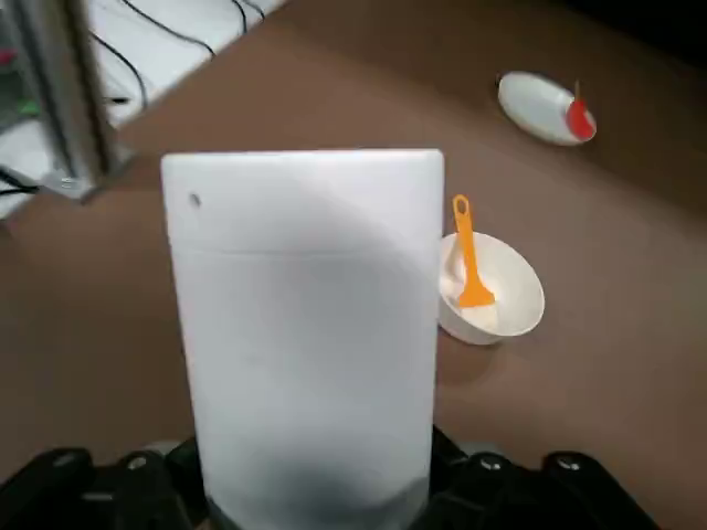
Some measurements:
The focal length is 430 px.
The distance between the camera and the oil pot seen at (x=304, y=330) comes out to 74 millimeters.
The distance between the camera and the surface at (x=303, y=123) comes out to 549 millimeters.
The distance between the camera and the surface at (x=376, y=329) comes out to 78 millimeters.
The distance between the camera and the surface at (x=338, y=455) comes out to 83 millimeters.
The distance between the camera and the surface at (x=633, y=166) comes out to 728 millimeters.
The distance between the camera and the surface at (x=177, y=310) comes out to 358 millimeters.
